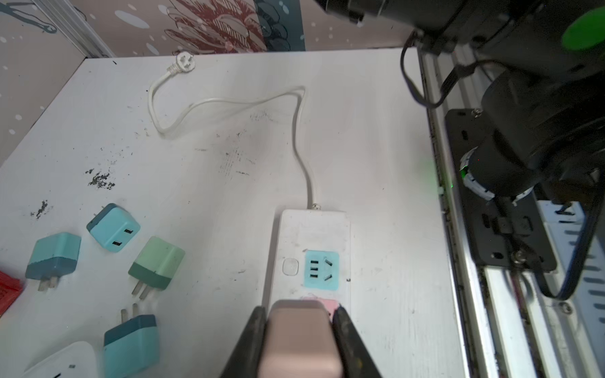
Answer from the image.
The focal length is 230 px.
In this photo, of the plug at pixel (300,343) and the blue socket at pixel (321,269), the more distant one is the blue socket.
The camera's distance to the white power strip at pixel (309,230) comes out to 9.8 in.
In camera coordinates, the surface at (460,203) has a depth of 10.7 in.
